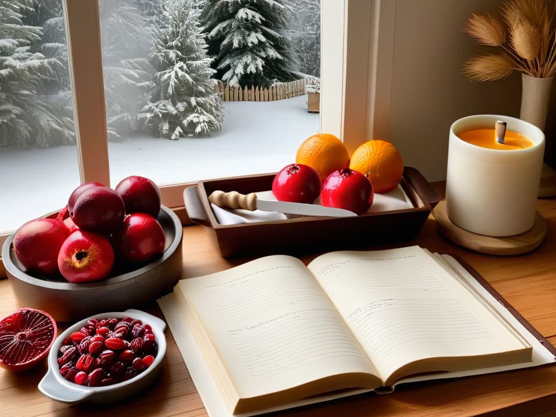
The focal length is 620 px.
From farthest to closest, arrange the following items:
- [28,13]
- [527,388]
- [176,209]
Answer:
1. [176,209]
2. [28,13]
3. [527,388]

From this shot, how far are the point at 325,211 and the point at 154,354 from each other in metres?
0.39

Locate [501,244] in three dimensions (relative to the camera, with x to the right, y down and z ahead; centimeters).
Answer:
(40, 6, 111)

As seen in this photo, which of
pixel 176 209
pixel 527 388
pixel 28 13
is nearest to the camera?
pixel 527 388

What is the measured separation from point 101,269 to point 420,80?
773mm

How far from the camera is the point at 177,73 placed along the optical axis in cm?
118

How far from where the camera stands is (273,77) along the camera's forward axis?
4.28 feet

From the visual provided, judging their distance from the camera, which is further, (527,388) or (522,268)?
(522,268)

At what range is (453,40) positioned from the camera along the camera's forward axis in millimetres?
1291

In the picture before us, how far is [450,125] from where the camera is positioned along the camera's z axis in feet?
4.51

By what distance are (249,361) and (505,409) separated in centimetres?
33

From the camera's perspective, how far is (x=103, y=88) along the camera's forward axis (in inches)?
43.2

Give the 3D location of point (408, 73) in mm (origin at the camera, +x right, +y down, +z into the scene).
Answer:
(270, -280, 1284)

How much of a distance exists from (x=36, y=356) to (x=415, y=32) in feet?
3.02

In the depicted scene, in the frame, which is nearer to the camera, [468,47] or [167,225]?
[167,225]

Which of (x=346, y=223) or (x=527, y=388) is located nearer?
(x=527, y=388)

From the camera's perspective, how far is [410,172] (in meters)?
1.23

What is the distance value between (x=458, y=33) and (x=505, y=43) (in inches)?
3.8

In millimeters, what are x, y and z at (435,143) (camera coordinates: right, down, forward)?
(350, -144, 1379)

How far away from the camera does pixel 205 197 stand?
1.11m

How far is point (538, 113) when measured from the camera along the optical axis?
1225 millimetres

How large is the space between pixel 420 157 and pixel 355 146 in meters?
0.17

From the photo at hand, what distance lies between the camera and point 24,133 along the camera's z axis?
42.0 inches
